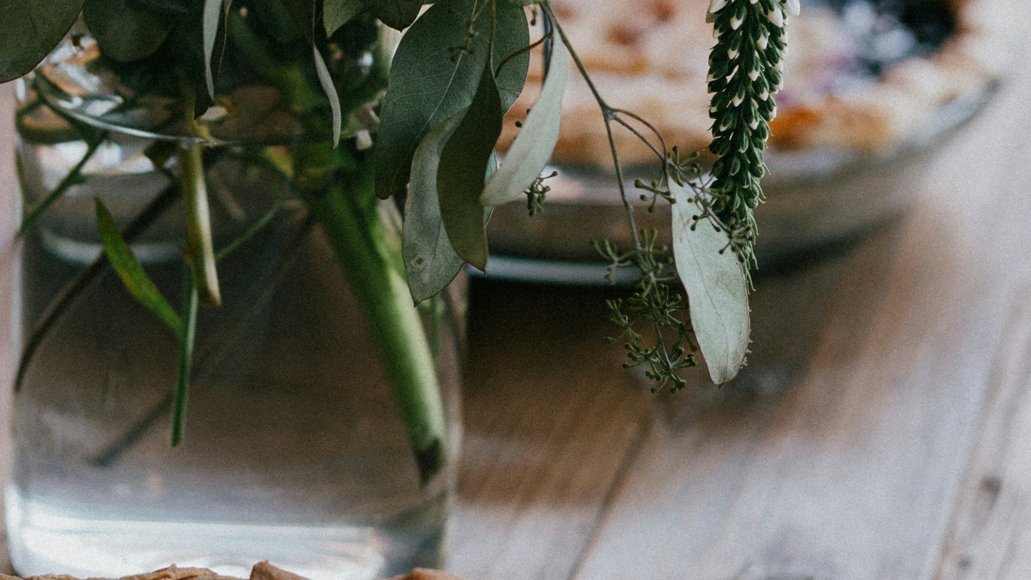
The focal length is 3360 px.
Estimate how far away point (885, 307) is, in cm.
93.3
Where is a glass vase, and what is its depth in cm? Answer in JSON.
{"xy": [258, 359], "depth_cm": 75.7}
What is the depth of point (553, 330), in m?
0.909
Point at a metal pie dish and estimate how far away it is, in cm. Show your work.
Position in the image: (810, 157)
Opposite edges: (498, 278), (997, 11)
Size in the image = sqrt((997 - 498)^2 + (278 - 11)^2) = 566 px
Actual size ≈ 15.1 cm
Depth = focal length * actual size / size in the image = 3360 * 15.1 / 566 = 89.6 cm
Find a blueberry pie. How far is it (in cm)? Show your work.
Position in the image: (835, 56)
Opposite edges: (512, 132), (992, 16)
Size in the image = sqrt((992 - 512)^2 + (132 - 16)^2) = 494 px
Actual size ≈ 14.4 cm
Depth = focal length * actual size / size in the image = 3360 * 14.4 / 494 = 97.9 cm
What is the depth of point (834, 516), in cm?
84.3
